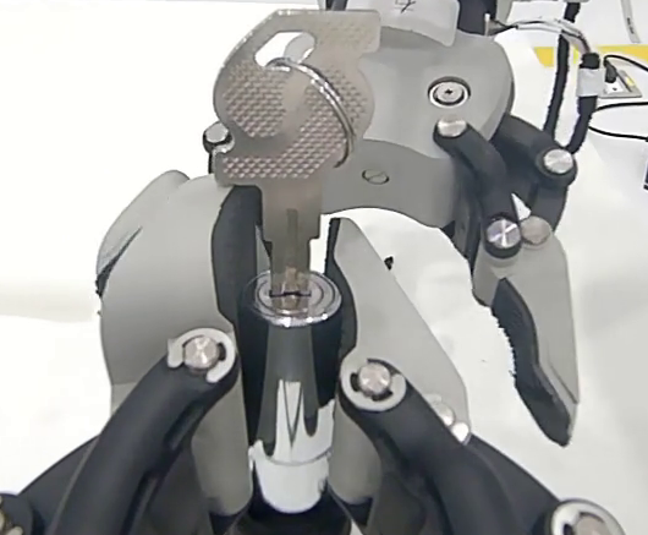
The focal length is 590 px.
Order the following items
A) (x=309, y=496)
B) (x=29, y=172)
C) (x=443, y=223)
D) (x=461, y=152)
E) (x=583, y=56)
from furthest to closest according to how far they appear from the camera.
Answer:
(x=29, y=172) > (x=583, y=56) > (x=443, y=223) > (x=461, y=152) > (x=309, y=496)

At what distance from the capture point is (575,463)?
0.968ft

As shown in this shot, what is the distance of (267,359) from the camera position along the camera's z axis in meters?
0.107

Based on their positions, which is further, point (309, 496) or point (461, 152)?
point (461, 152)

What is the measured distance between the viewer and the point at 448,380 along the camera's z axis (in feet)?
0.306

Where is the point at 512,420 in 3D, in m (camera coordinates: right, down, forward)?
(0.096, 0.078, 0.307)

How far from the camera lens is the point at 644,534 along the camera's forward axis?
0.907 ft

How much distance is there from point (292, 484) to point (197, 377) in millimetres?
47

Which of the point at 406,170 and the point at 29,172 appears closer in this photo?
the point at 406,170

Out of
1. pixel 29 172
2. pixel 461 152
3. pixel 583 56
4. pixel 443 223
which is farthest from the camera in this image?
pixel 29 172

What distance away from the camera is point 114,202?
366mm

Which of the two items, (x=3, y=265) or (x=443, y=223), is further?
(x=3, y=265)

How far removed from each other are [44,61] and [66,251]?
0.240 metres

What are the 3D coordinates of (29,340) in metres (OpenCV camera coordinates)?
(-0.137, 0.034, 0.266)

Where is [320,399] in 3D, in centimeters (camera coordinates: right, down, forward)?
(-0.1, 2.4, 11.1)

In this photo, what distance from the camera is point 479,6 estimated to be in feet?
0.633

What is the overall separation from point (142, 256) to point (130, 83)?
1.303ft

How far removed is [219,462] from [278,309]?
1.07 inches

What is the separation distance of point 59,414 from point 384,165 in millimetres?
175

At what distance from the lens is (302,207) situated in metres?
0.105

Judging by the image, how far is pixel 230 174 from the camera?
0.336 ft

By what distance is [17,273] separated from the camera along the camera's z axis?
0.953ft

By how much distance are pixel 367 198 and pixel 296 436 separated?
0.300 feet
